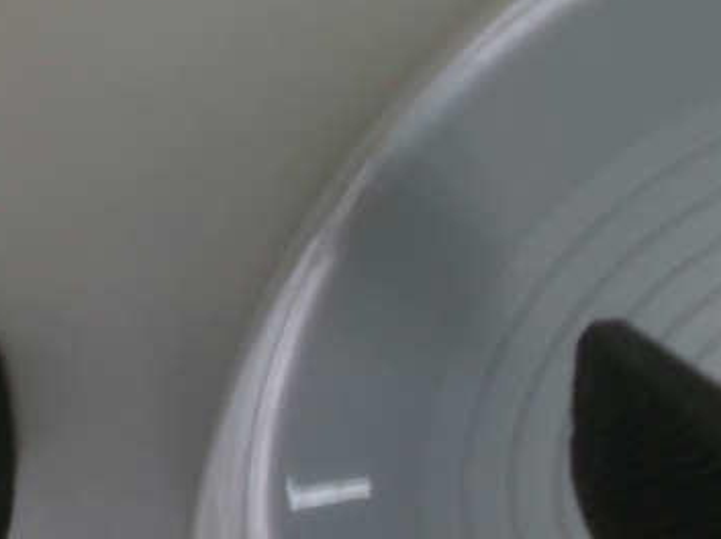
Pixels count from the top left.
Required end-effector translation to the grey bowl near (677,172)?
A: left by 54 millimeters / up by 25 millimeters / forward by 22 millimeters
B: right by 54 millimeters / up by 25 millimeters / forward by 22 millimeters
C: right by 54 millimeters / down by 25 millimeters / forward by 22 millimeters
D: left by 54 millimeters / down by 25 millimeters / forward by 22 millimeters
B
